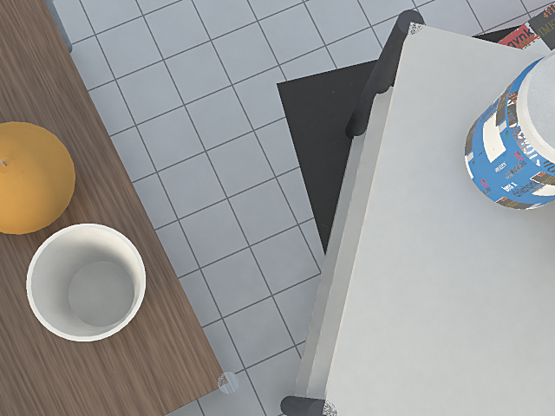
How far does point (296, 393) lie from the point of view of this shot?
approx. 84.2cm
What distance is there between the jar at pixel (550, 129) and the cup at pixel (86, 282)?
approx. 34.4cm
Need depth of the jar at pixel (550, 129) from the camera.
approx. 50.5cm
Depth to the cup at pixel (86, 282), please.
approx. 64.0cm
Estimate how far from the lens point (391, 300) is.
approx. 60.0cm
